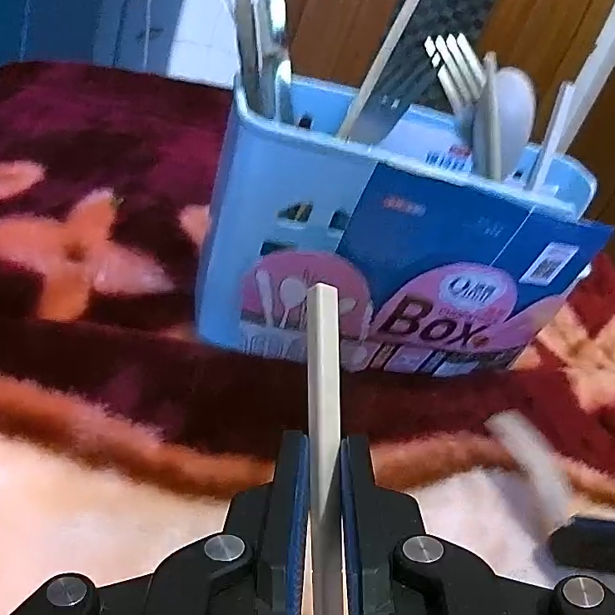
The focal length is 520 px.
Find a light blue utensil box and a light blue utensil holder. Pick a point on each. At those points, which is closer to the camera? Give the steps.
Light blue utensil box: pixel (448, 268), depth ≈ 19.9 cm
Light blue utensil holder: pixel (273, 166), depth ≈ 17.0 cm
Depths: 17.0 < 19.9
Answer: light blue utensil holder
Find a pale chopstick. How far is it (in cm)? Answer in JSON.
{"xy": [356, 106], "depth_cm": 21.1}
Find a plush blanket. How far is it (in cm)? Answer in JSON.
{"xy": [9, 411], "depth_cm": 16.4}
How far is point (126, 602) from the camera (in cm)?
6.8
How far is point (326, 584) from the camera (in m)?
0.106
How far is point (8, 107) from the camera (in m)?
0.311
